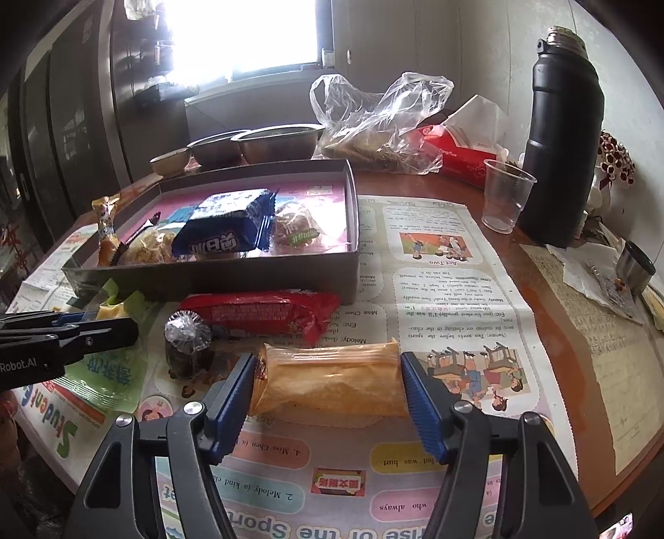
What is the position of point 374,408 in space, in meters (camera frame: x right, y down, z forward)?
(0.019, 0.048, 0.095)

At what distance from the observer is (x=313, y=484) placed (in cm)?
8.7

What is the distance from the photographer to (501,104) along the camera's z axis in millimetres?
652

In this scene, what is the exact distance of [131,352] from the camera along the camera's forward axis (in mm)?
129

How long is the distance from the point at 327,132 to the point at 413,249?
1.030 feet

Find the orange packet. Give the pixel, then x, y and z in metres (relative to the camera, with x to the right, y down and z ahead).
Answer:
[332, 382], at (0.001, 0.036, 0.095)

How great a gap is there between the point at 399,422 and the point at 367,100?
1.490 ft

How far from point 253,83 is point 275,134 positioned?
976 mm

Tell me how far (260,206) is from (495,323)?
17.7cm

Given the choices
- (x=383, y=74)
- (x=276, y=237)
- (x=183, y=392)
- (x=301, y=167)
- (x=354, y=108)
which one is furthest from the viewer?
(x=383, y=74)

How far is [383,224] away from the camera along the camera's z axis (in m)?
0.244

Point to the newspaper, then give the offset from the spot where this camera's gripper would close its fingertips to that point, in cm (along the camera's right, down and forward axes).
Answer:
(436, 265), offset (8.6, -5.6, 6.5)

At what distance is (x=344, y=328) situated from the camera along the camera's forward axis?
15.1 cm

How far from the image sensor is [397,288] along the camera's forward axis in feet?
0.575

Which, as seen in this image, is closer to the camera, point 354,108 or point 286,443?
point 286,443

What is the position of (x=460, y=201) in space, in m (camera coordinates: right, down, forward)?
(0.179, -0.121, 0.300)

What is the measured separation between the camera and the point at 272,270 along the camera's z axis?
0.144m

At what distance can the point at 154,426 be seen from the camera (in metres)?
0.062
